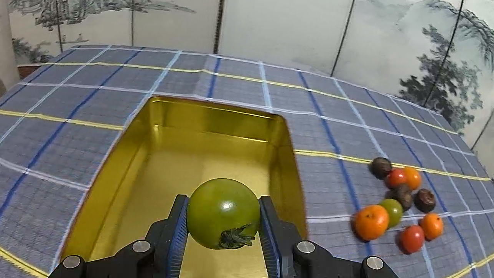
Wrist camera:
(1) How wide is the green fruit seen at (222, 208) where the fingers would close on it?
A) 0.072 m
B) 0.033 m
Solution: B
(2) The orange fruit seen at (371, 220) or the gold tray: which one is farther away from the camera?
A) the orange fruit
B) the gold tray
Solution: B
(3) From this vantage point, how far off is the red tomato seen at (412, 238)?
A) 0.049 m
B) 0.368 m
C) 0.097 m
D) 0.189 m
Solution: D
